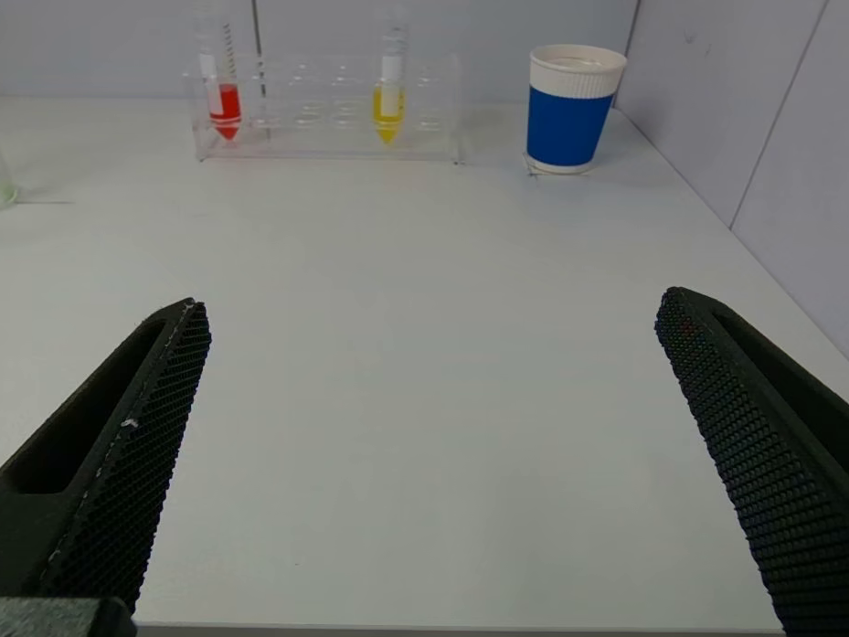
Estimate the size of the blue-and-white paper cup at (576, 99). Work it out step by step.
Actual size ~ 10.8 cm
Edges: (573, 173), (579, 45)
Size in pixels = sqrt((579 - 573)**2 + (173 - 45)**2) = 128 px
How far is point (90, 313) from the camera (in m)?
0.351
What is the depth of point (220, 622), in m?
0.209
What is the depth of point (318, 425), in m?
0.285
